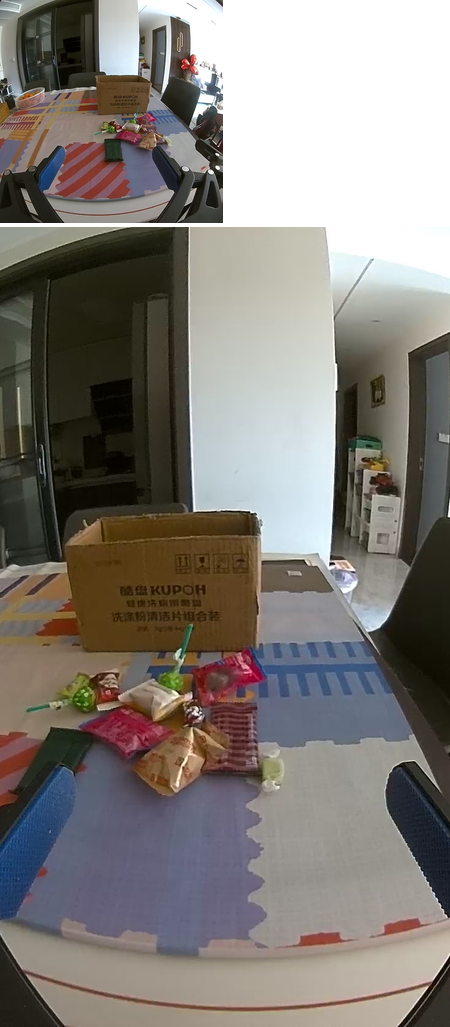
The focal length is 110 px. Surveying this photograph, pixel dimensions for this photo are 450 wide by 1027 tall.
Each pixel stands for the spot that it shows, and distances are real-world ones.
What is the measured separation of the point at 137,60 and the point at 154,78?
2414mm

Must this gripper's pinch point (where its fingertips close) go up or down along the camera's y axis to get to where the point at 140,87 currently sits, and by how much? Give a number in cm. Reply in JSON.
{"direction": "up", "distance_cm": 14.0}

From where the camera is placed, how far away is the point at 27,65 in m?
1.387

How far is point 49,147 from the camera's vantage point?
0.298 meters

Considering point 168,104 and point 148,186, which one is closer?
point 148,186

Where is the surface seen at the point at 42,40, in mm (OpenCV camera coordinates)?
(-1180, -1268, 1223)

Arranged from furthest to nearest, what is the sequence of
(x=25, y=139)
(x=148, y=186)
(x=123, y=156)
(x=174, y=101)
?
(x=174, y=101)
(x=25, y=139)
(x=123, y=156)
(x=148, y=186)

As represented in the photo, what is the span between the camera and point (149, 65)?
3444 millimetres

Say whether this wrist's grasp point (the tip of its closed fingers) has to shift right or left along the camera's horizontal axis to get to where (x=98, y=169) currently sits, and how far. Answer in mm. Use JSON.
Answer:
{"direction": "left", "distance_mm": 28}

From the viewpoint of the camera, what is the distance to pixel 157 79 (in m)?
3.512

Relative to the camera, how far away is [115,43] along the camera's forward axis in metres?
1.322

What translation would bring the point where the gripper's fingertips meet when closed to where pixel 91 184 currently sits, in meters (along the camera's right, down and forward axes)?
(-0.041, 0.132, 0.075)

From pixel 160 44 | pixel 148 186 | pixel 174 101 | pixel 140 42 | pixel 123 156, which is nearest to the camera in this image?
pixel 148 186

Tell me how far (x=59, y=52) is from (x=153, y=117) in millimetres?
3952

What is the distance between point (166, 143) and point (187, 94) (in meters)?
0.647

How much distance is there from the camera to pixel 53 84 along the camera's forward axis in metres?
1.671

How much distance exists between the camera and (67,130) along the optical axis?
0.381m

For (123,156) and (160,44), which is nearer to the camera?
(123,156)

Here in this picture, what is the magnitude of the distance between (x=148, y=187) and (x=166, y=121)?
319 millimetres

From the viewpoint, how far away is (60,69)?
10.299 feet

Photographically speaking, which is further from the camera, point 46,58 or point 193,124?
point 193,124

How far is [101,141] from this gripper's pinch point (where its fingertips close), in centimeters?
21.9

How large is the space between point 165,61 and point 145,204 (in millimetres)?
3098

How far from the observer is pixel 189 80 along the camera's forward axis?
2231 mm

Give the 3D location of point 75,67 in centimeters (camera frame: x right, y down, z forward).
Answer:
(-119.9, -147.4, 317.1)

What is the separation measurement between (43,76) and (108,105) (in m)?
1.780

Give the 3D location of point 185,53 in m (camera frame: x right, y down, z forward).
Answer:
(1.954, -1.561, 1.952)
